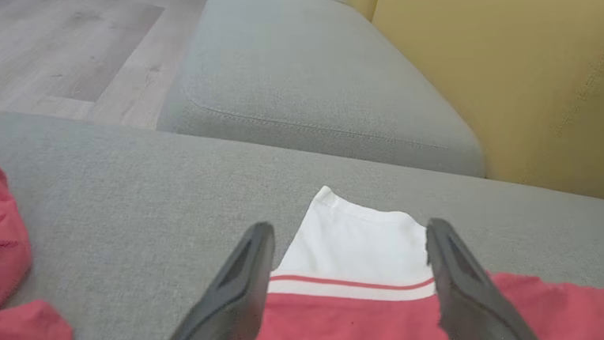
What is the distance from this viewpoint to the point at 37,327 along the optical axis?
7.62 inches

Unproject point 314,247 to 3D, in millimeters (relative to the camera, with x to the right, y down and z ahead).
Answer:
(10, 60, 293)

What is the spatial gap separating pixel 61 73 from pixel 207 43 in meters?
0.790

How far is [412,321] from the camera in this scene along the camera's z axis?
0.247 m

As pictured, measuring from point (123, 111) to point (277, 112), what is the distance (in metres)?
0.767

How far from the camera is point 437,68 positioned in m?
0.981

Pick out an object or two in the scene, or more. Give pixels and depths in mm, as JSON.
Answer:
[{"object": "yellow backrest", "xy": [537, 47], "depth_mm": 654}]

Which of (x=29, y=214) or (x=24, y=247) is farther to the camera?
(x=29, y=214)

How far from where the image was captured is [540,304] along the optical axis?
0.267m

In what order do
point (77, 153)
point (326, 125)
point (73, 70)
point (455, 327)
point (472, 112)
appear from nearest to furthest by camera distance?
point (455, 327), point (77, 153), point (326, 125), point (472, 112), point (73, 70)

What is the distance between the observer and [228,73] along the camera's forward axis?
64.9 cm

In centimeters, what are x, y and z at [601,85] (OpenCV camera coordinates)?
(46.5, -13.5, 55.5)

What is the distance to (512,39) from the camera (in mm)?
718

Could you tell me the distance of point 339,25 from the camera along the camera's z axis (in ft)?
3.611

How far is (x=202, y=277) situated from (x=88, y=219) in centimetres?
9.7

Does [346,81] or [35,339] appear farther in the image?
[346,81]

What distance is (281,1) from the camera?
3.851ft

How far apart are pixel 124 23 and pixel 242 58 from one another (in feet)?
4.690
